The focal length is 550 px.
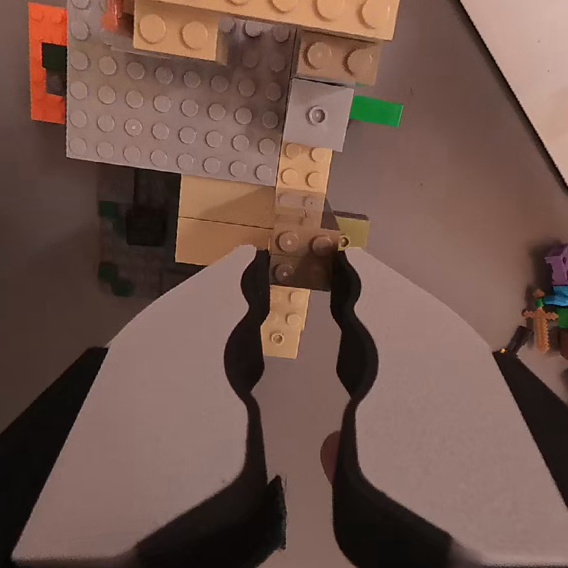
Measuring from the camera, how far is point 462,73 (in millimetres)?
255

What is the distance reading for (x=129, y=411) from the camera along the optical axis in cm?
8.3

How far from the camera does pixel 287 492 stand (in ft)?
1.093

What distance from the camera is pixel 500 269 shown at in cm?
28.7

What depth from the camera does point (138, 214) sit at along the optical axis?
263mm

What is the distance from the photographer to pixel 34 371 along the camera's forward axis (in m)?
0.304

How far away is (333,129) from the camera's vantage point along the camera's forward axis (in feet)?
0.489

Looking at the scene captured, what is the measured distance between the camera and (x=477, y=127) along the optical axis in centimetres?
26.3

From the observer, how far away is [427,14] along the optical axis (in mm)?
246
